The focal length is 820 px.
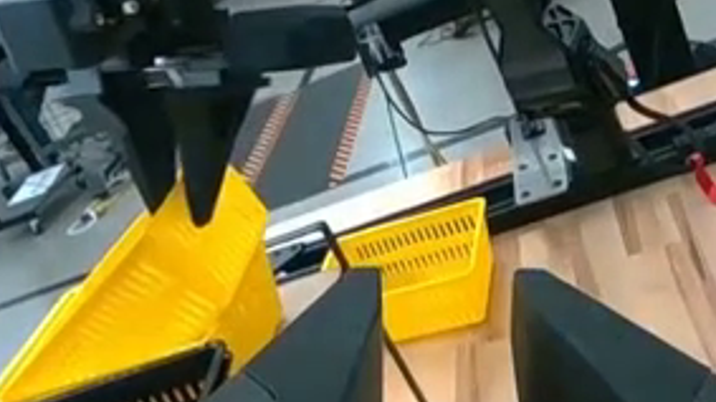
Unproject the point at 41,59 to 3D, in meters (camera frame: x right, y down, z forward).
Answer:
(-0.135, -0.061, 0.350)

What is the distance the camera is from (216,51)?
1.275 ft

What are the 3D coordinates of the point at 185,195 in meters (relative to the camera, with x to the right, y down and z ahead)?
(-0.088, -0.003, 0.425)

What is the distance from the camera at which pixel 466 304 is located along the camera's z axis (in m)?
0.69

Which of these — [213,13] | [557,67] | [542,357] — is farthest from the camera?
[557,67]

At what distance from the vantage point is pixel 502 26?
664 millimetres

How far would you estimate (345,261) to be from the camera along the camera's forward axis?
2.649 feet

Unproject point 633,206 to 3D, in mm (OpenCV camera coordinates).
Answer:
(250, 4, 738)

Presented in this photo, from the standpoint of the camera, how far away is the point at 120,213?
363.0 centimetres

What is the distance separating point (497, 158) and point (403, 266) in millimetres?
206

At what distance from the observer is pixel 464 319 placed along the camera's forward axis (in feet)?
2.29

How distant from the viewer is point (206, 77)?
38.6 centimetres

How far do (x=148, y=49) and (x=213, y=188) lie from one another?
0.08m

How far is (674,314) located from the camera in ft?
1.96

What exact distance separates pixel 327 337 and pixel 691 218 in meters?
0.66

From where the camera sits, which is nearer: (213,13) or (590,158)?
(213,13)

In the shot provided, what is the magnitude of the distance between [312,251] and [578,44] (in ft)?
1.13

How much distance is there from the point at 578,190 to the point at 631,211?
0.06 metres

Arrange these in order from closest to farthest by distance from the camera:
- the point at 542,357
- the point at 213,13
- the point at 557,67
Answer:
the point at 542,357 → the point at 213,13 → the point at 557,67

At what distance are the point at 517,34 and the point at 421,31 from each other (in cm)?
47.6

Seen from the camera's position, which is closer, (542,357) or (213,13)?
(542,357)

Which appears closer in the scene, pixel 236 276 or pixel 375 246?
pixel 236 276

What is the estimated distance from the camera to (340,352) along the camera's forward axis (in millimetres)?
80
